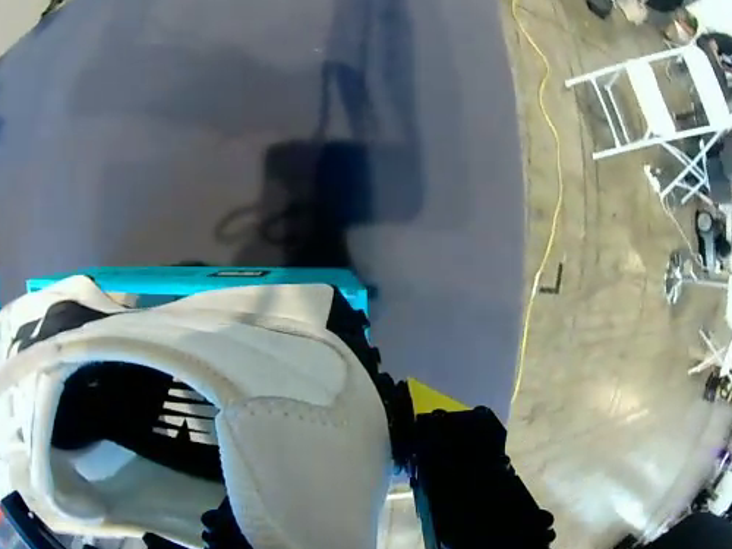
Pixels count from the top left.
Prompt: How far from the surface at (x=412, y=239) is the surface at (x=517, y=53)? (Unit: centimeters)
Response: Around 147.9 cm

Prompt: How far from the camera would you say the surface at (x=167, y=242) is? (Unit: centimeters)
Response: Around 32.7 cm

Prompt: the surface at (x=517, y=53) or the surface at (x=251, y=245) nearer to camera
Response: The surface at (x=251, y=245)

